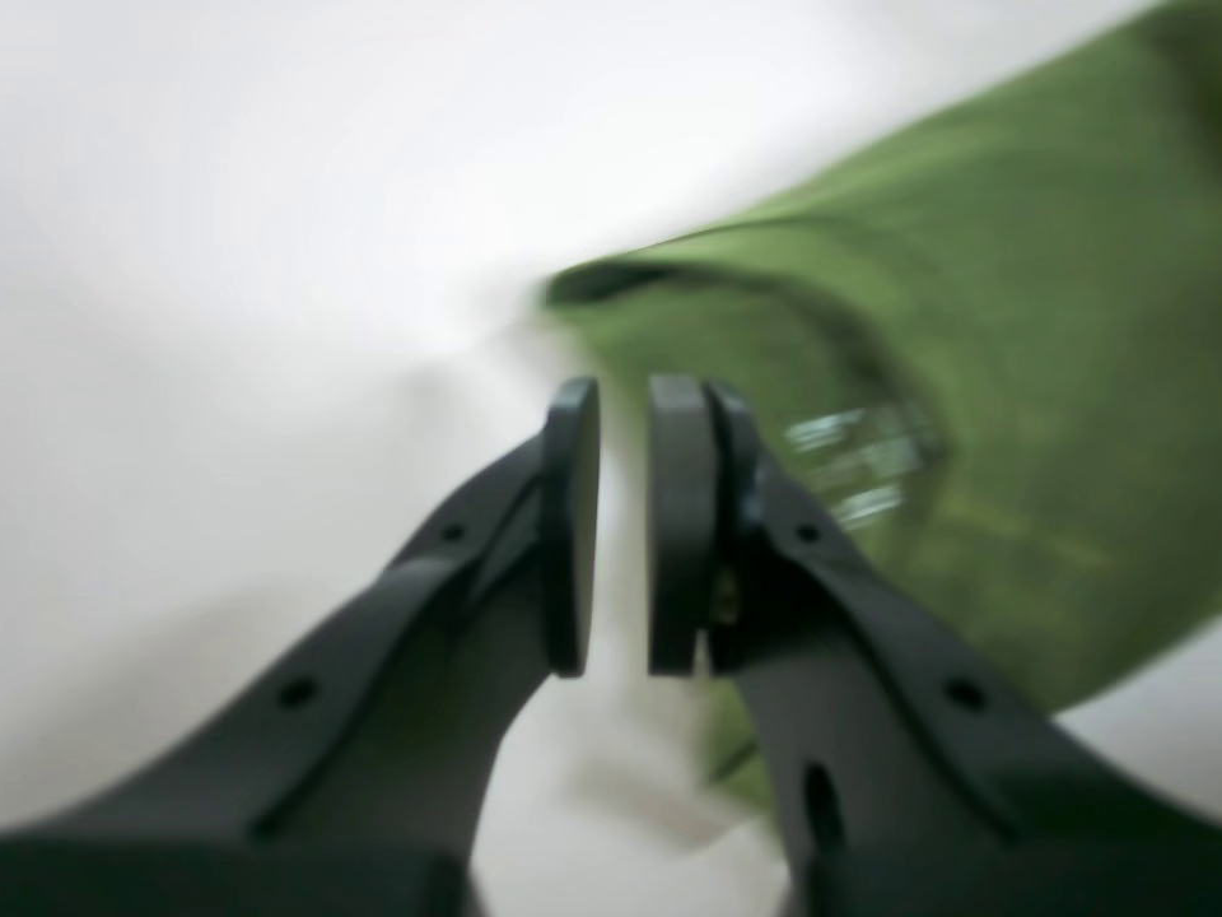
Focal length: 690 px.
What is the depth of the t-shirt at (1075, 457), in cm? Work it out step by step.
Actual size ≈ 17.7 cm
Opposite edges: (924, 120), (1162, 651)
Apparent size = √((1162 − 924)² + (651 − 120)²) = 582 px
Depth = focal length × actual size ÷ apparent size = 690 × 17.7 ÷ 582 = 21.0 cm
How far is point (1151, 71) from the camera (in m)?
0.21
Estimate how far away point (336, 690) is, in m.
0.06
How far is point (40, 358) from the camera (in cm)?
25.6
